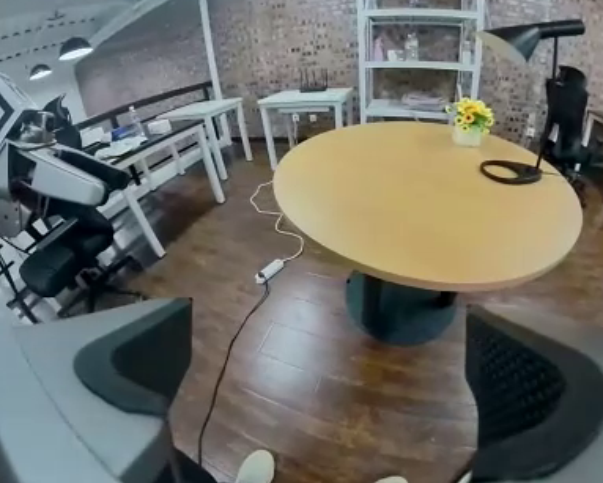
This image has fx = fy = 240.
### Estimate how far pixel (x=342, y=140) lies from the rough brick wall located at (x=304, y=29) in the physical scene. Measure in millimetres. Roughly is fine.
2257 millimetres

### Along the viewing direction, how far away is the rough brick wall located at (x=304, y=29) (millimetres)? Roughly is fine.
2034 millimetres

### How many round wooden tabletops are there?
Just one

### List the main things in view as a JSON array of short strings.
["round wooden table", "black desk lamp", "potted yellow flowers", "white shelf", "white tables", "office chair", "power strip", "cables", "brick wall", "hanging lamps", "router with antennas"]

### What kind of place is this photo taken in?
It is an indoor office or workshop-like room with a dark wood floor and a brick wall.

